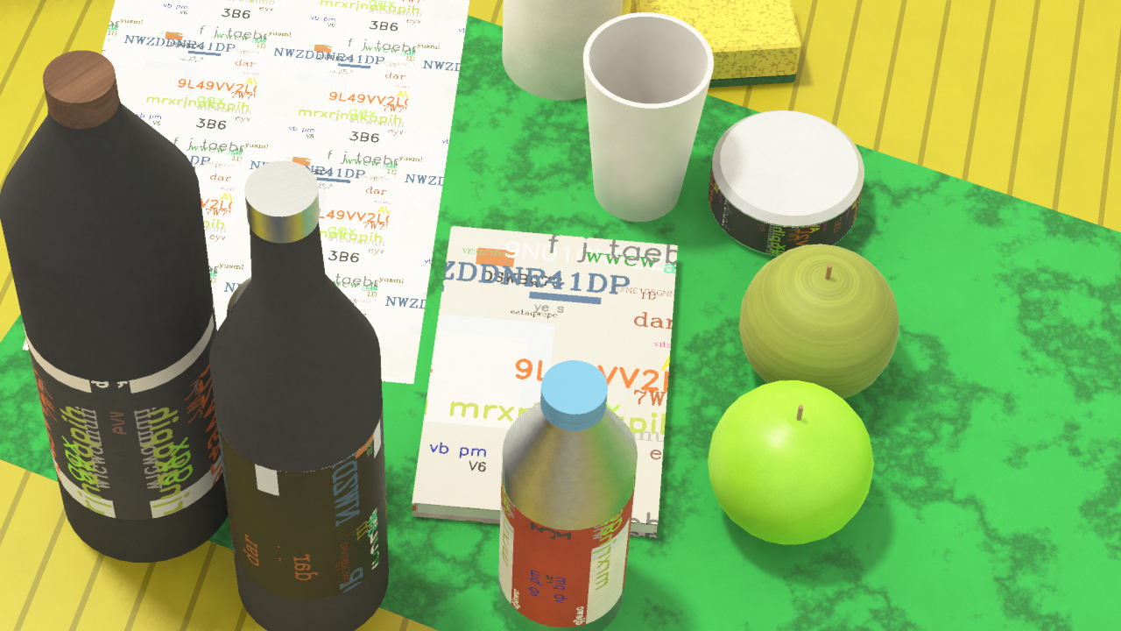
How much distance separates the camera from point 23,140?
1444mm

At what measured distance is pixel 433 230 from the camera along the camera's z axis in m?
1.413

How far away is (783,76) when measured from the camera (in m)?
1.486

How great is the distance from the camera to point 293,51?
1492 millimetres

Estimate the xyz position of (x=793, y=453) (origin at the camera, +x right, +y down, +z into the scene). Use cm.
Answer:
(11.4, 6.8, 124.1)

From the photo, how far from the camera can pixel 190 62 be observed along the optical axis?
1484 mm

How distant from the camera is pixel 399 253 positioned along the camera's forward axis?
1.402 m

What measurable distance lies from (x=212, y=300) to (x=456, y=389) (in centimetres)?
19.2

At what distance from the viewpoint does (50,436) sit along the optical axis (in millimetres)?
1226

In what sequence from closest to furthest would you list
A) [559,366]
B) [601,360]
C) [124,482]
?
1. [559,366]
2. [124,482]
3. [601,360]

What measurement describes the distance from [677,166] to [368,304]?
0.185 m

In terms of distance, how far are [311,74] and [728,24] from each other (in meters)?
0.245

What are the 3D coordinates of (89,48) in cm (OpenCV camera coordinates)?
(-27.7, -15.7, 148.9)

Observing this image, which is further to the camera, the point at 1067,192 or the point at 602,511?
the point at 1067,192

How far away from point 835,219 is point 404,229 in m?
0.239

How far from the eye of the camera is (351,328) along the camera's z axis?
110.4 centimetres

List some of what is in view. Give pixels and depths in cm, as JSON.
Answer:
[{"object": "bottle", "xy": [566, 506], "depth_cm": 116.0}, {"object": "book", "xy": [524, 332], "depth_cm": 135.6}]
